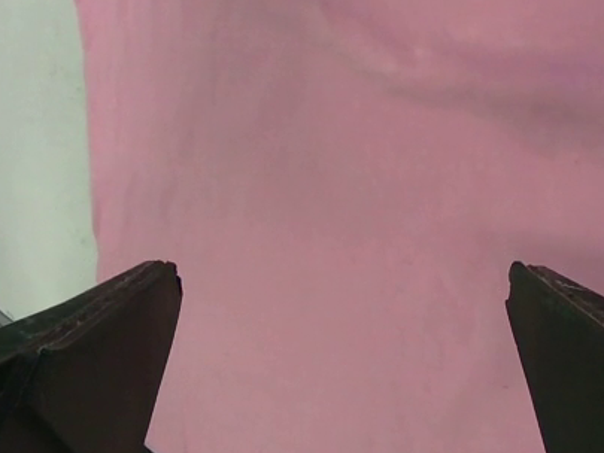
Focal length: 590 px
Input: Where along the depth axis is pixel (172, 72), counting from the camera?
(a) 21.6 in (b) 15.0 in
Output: b
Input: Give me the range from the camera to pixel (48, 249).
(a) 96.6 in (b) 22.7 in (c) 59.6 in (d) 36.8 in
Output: b
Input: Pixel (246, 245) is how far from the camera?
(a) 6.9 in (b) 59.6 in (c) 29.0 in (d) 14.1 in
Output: d
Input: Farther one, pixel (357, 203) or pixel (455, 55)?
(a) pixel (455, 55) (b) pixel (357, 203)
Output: b
